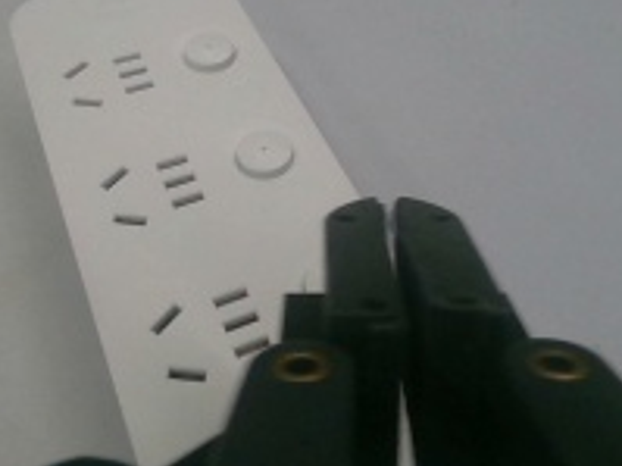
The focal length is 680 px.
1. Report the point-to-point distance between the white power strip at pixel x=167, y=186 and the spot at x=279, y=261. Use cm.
3.5
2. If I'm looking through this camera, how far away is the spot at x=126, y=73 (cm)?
18.8
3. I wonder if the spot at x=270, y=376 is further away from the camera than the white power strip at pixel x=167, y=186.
Nope
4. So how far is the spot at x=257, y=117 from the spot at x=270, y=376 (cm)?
12.3
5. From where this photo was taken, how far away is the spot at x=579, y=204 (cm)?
21.0
